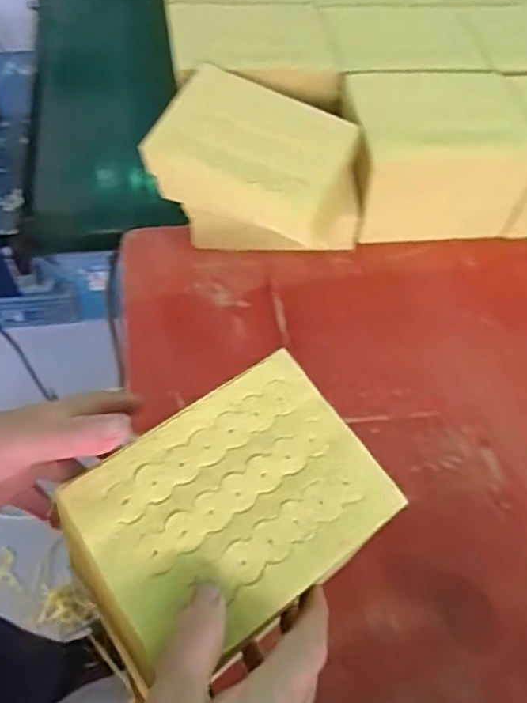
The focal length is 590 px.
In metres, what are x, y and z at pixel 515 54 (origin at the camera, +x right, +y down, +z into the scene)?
(0.269, -0.317, 0.622)

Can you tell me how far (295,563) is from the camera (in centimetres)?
33.3

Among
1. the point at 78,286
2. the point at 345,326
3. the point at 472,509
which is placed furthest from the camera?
the point at 78,286

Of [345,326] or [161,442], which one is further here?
[345,326]

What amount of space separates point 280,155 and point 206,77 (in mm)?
110

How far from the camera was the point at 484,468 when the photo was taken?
49.9 centimetres

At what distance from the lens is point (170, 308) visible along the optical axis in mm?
546

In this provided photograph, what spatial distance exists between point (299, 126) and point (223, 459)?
31.9 cm

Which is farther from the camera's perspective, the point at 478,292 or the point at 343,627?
the point at 478,292

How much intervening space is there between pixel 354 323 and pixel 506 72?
31.4cm

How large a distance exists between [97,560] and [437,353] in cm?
35.7

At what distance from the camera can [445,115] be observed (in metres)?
0.544

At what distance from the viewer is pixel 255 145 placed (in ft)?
1.660

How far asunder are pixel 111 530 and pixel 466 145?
1.435 feet

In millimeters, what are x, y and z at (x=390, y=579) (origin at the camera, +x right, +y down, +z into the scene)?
(88, 158, 442)

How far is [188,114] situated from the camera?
0.501m

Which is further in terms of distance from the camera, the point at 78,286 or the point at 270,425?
the point at 78,286

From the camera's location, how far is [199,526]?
0.336 meters

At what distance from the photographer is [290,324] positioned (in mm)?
548

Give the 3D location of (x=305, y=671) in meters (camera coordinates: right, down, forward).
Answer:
(0.019, 0.153, 0.304)

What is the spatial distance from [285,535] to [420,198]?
0.371 meters

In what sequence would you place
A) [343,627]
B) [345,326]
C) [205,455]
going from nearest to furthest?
[205,455] < [343,627] < [345,326]

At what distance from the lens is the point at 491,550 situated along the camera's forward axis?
46.5cm
